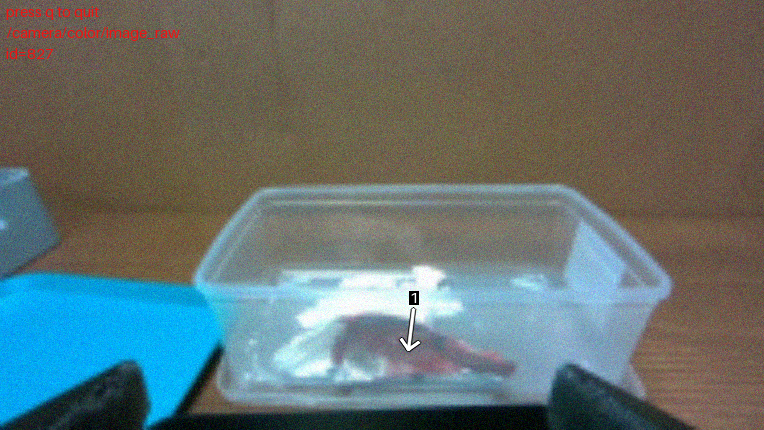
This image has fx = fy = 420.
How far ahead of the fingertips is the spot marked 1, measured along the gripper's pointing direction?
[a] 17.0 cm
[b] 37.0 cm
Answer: [a]
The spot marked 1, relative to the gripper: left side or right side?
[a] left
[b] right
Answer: [b]
